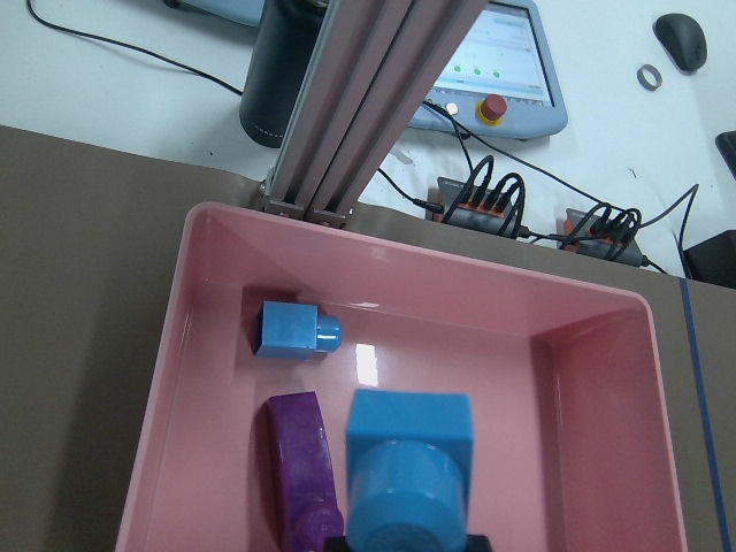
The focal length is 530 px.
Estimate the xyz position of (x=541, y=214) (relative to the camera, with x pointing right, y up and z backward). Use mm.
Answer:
(214, 80, -664)

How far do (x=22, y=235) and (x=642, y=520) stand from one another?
453mm

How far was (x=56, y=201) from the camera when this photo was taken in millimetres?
370

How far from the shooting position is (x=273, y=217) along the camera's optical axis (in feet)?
1.014

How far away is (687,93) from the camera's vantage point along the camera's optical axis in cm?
86.5

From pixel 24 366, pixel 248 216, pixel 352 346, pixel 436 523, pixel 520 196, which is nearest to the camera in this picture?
pixel 436 523

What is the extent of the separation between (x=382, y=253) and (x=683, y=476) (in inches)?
13.91

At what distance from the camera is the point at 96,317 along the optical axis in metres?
0.351

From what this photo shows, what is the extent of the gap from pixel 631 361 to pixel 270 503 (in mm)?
271

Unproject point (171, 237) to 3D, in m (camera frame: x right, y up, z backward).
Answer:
(-0.143, 0.030, -0.388)

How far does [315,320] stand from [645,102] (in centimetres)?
71.0

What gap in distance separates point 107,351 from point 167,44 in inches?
14.75

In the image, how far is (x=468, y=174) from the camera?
2.126 feet

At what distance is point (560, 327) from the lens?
0.440 meters

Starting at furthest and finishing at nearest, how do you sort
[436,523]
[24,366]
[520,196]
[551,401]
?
[520,196] > [551,401] > [24,366] > [436,523]

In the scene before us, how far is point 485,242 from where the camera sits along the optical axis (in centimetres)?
48.7

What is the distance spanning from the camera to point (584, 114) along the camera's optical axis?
759mm

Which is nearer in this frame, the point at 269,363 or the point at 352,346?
the point at 269,363

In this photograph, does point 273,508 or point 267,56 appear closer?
point 273,508

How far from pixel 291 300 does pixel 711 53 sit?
943 mm

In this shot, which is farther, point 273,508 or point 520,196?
point 520,196

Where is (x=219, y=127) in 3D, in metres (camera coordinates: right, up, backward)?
(-0.155, 0.158, -0.555)

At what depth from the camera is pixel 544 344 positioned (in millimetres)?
465
